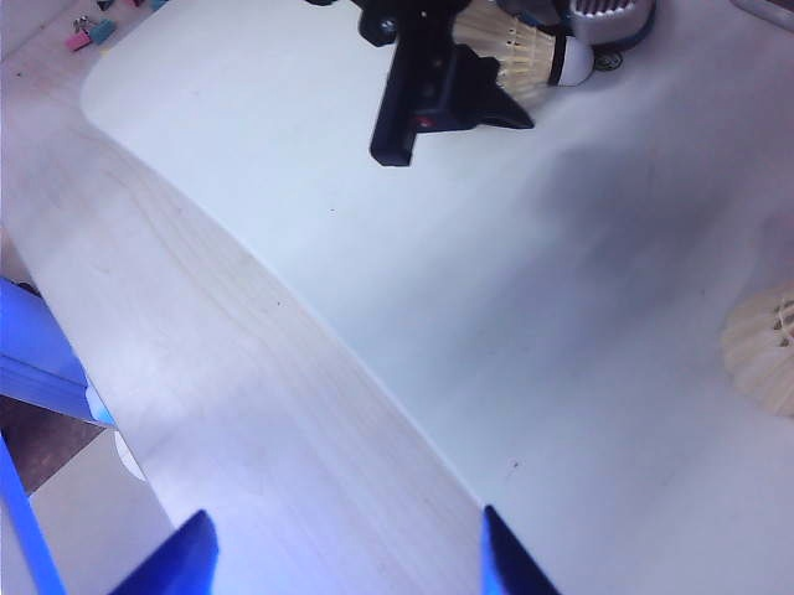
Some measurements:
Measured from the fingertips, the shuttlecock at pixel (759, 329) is 226 mm away.
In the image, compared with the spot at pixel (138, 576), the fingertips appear higher.
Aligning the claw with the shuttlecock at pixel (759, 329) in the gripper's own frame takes 162 mm right and 61 mm down.
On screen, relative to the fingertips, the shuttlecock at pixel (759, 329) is higher.
